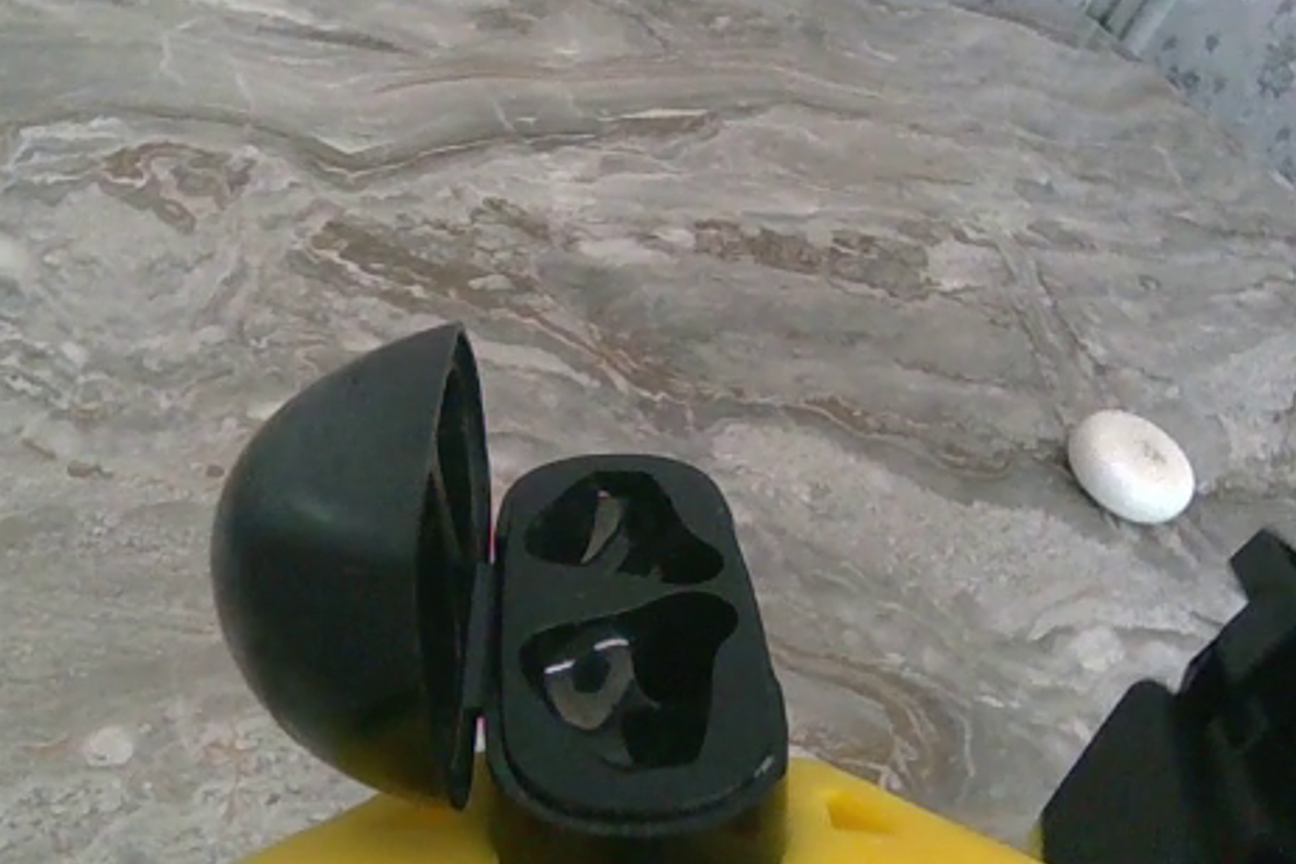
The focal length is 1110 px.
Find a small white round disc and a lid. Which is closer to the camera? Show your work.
Small white round disc: pixel (1126, 461), depth ≈ 41.9 cm
Lid: pixel (354, 506), depth ≈ 6.8 cm
Compare the depths: 6.8 < 41.9
Answer: lid
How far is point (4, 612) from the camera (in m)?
0.269
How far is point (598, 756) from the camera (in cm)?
6.9
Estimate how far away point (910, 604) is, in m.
0.363
